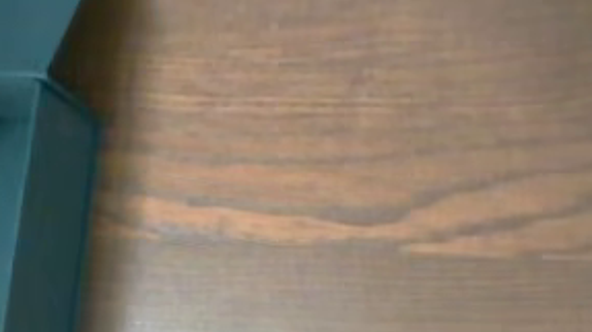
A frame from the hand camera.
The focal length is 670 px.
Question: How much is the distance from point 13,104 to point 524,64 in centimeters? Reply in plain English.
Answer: Estimated: 29.7 cm.

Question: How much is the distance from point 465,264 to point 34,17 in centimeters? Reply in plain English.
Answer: Estimated: 27.2 cm.

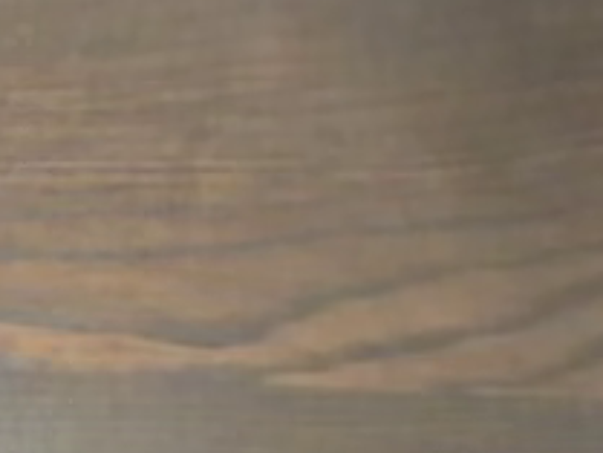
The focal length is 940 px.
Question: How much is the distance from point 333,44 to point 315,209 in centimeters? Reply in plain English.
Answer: Estimated: 6.9 cm.

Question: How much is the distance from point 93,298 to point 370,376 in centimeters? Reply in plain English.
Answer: Estimated: 11.0 cm.

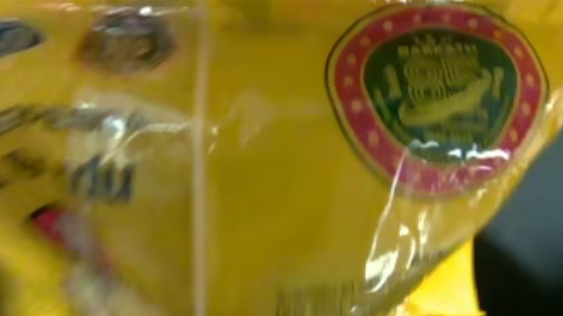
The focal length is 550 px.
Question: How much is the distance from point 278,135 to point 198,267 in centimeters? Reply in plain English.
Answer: Estimated: 2.9 cm.

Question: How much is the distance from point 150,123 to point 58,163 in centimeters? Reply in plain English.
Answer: Estimated: 2.2 cm.

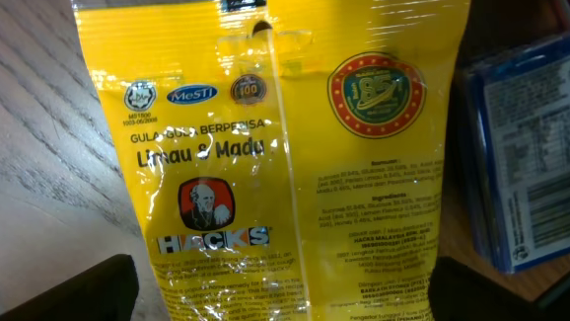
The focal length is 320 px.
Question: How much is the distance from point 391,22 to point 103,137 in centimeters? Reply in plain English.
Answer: Estimated: 10.0 cm.

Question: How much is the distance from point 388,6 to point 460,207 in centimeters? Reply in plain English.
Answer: Estimated: 8.7 cm.

